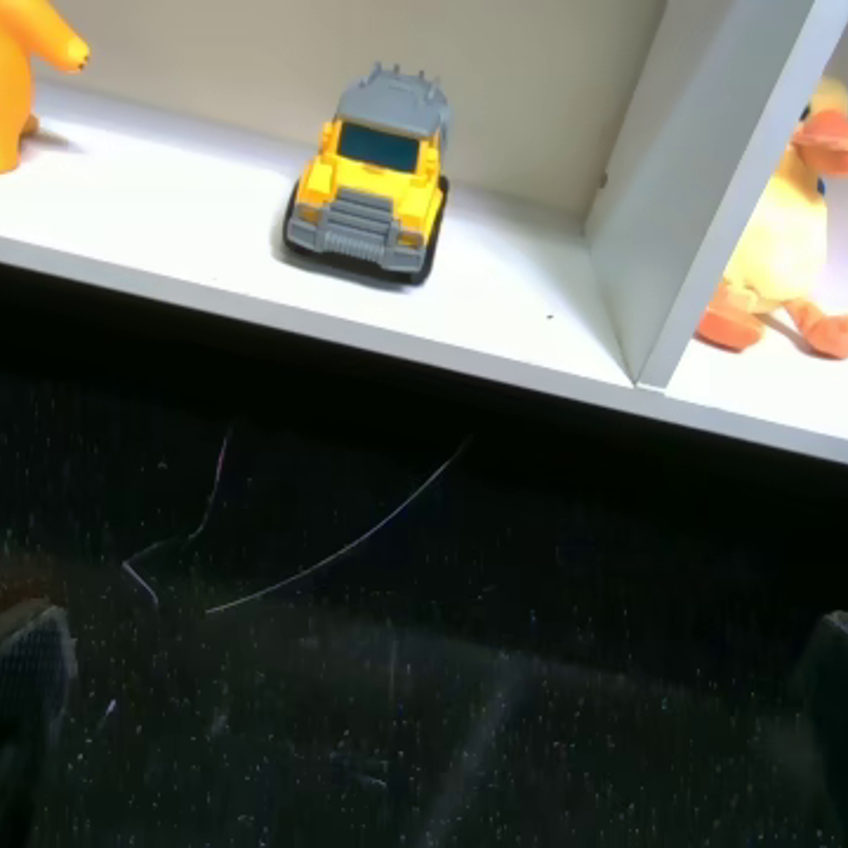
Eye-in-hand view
gripper aperture needed for the yellow toy truck? -> 2.1in
How long is it, the yellow toy truck? -> 3.1in
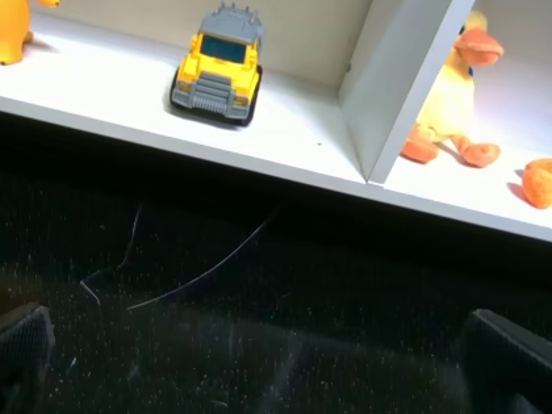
gripper aperture needed for the yellow truck? -> 2.1in
How long is it, the yellow truck? -> 3.0in
